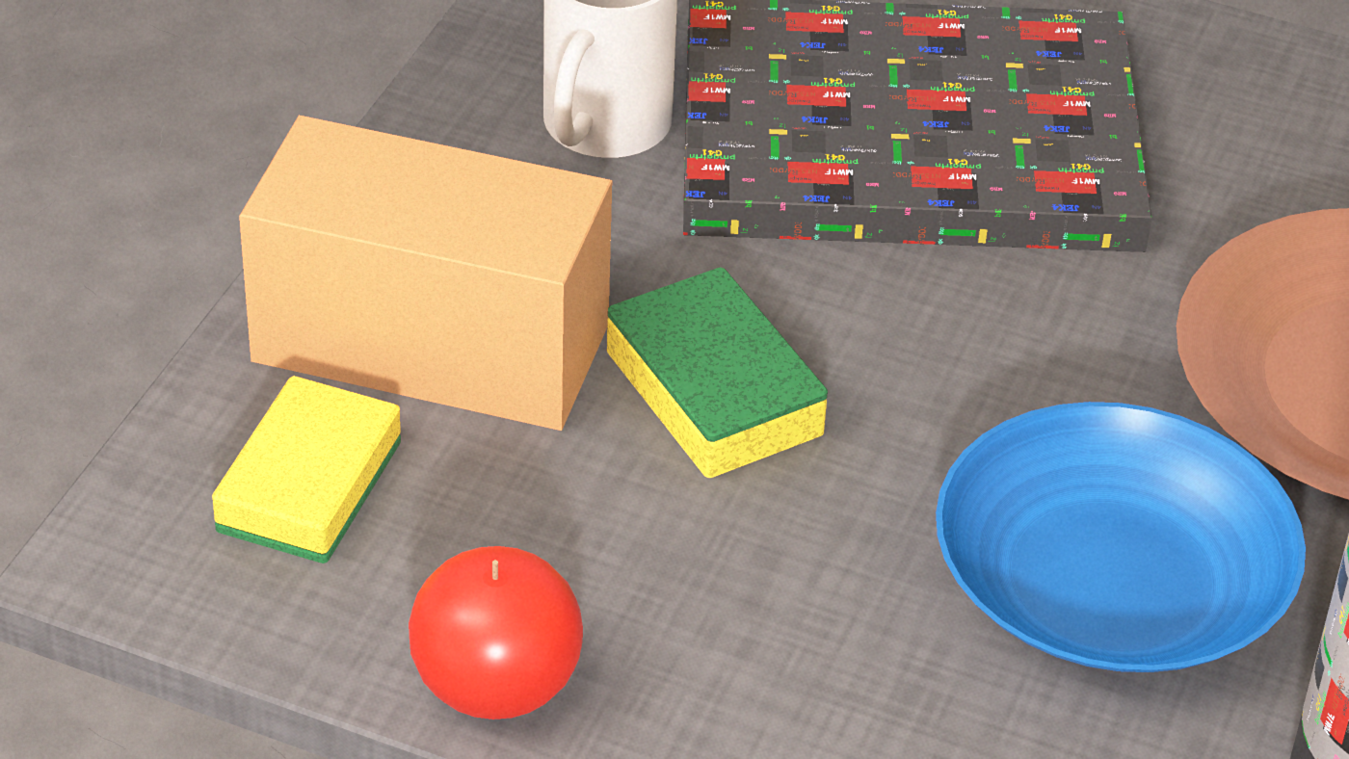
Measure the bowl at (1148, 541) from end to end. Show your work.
Physical size ≈ 17.4 cm
Opposite edges: (936, 506), (1303, 567)
Apparent size = sqrt((1303 - 936)^2 + (567 - 506)^2) = 372 px
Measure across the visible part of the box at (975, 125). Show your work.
Physical size ≈ 24.7 cm
Opposite edges: (686, 115), (1139, 132)
Apparent size = sqrt((1139 - 686)^2 + (132 - 115)^2) = 453 px
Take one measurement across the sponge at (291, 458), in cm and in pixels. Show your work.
Physical size ≈ 6.4 cm
Opposite edges: (252, 435), (364, 503)
Apparent size = sqrt((364 - 252)^2 + (503 - 435)^2) = 131 px
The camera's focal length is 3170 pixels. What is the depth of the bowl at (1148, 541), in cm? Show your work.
Depth = focal length * physical size / apparent size = 3170 * 17.4 / 372 = 148.3 cm
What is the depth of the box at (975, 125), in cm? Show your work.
Depth = focal length * physical size / apparent size = 3170 * 24.7 / 453 = 172.8 cm
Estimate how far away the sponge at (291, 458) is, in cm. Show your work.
Depth = focal length * physical size / apparent size = 3170 * 6.4 / 131 = 154.9 cm
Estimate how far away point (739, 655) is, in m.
1.483
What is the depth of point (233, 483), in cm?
151.6
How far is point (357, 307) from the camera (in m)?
1.567
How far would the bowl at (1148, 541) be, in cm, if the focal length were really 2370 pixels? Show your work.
Depth = focal length * physical size / apparent size = 2370 * 17.4 / 372 = 110.9 cm
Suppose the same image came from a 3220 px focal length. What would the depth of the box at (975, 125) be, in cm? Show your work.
Depth = focal length * physical size / apparent size = 3220 * 24.7 / 453 = 175.6 cm
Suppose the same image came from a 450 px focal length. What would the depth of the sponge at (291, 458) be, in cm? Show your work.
Depth = focal length * physical size / apparent size = 450 * 6.4 / 131 = 22.0 cm
